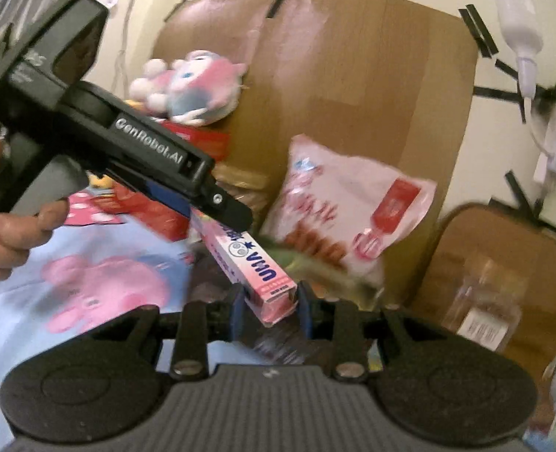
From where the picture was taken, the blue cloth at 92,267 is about 11.4 inches away.
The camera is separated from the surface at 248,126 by 19.3 inches.
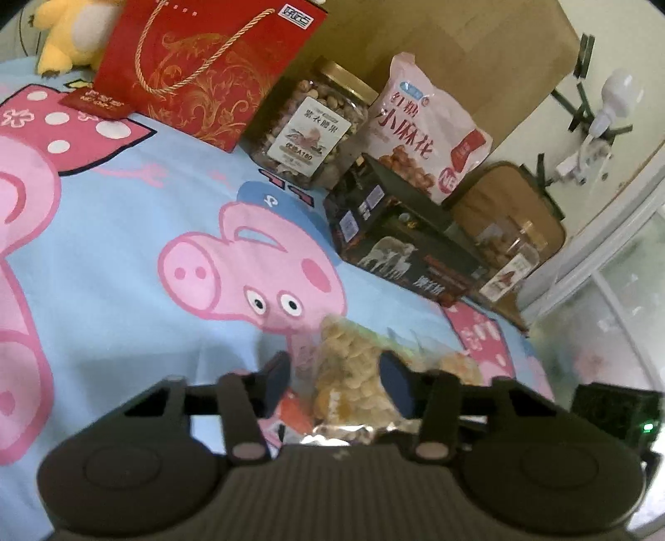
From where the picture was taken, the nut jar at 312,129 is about 12.6 inches away.
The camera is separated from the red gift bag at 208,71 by 9.5 inches.
